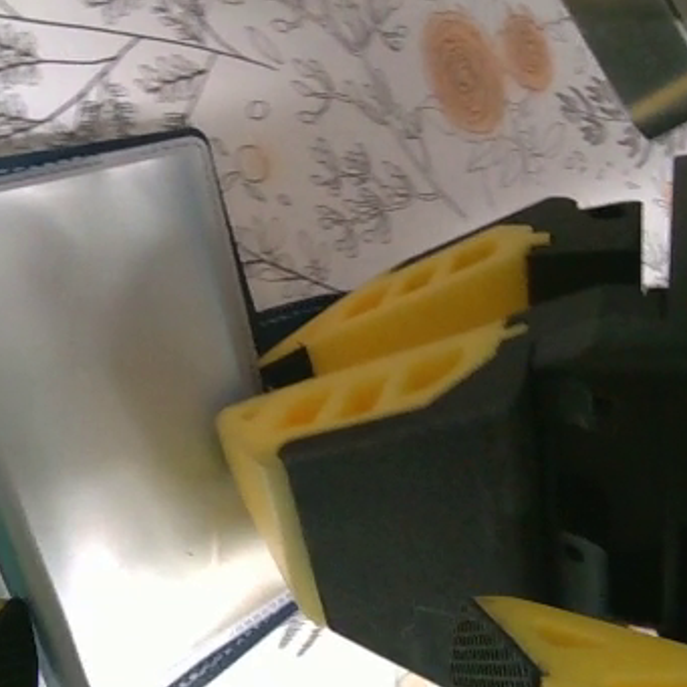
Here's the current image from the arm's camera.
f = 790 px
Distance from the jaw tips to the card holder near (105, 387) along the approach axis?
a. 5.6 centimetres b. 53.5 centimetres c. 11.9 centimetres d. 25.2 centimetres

a

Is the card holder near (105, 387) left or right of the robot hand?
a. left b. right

a

